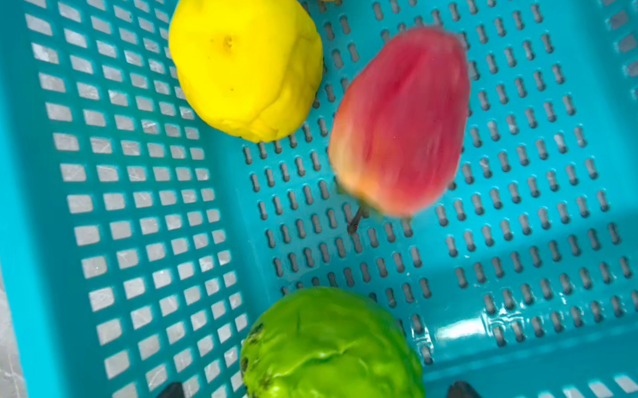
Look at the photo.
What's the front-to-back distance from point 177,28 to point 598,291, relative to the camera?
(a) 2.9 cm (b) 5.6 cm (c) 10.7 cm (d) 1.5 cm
(a) 2.9 cm
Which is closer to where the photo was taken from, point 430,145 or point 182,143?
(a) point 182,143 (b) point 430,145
(b) point 430,145
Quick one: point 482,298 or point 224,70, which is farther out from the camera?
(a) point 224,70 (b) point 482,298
(b) point 482,298
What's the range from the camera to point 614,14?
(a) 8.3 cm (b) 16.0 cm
(b) 16.0 cm
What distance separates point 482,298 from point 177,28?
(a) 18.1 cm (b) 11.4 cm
(a) 18.1 cm
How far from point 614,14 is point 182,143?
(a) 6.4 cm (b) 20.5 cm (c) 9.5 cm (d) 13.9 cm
(b) 20.5 cm
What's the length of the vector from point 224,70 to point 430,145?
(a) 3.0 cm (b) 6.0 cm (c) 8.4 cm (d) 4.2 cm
(c) 8.4 cm
